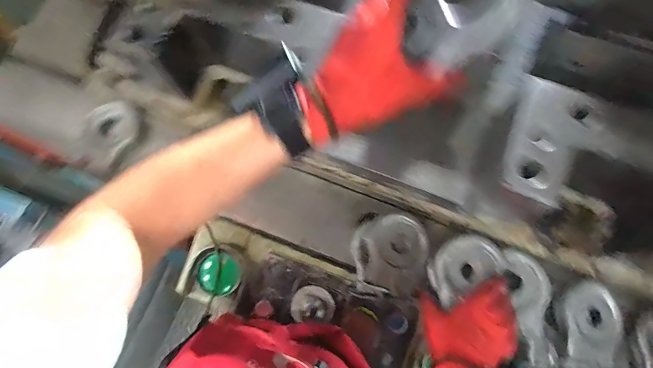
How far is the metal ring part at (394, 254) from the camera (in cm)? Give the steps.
Edges: (394, 213), (394, 296)
Actual size ≈ 12.5 cm
Size in pixels = 296 - 213 = 83 px
Focal length ≈ 370 px
Distance from the camera = focal length · actual size / size in pixels = 370 · 12.5 / 83 = 55.7 cm
